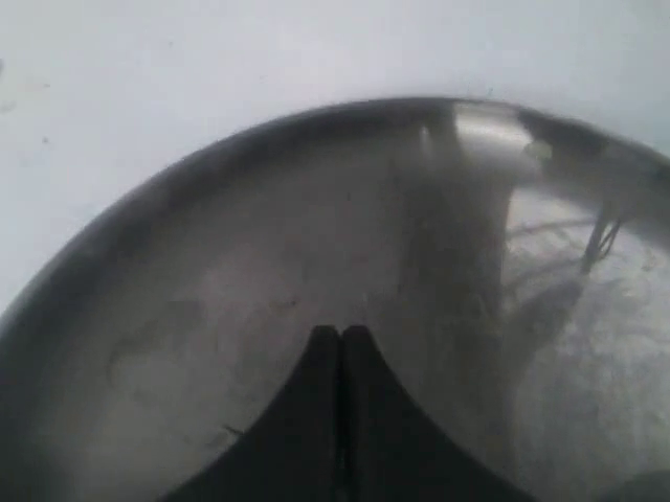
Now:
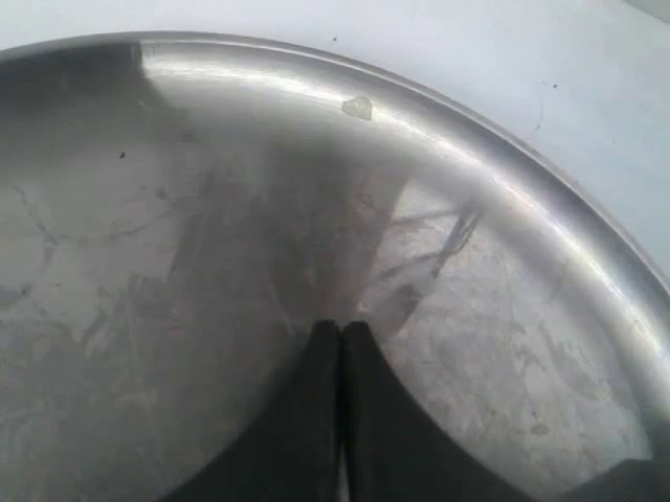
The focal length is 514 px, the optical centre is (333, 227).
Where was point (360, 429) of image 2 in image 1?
on the gripper
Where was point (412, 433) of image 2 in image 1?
on the gripper
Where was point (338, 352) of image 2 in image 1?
on the gripper
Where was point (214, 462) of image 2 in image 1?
on the gripper
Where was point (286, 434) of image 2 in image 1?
on the gripper
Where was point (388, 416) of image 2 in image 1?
on the gripper
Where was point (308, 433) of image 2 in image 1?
on the gripper
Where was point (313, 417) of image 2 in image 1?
on the gripper
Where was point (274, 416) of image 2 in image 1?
on the gripper
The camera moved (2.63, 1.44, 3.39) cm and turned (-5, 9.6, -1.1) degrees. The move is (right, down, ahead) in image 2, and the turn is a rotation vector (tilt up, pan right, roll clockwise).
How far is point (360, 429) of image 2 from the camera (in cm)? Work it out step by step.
Match in image 1: it moves with the camera, so can't triangulate
Estimated depth ≈ 7.6 cm
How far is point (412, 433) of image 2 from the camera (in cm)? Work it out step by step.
Match in image 1: it moves with the camera, so can't triangulate
Estimated depth ≈ 7.4 cm
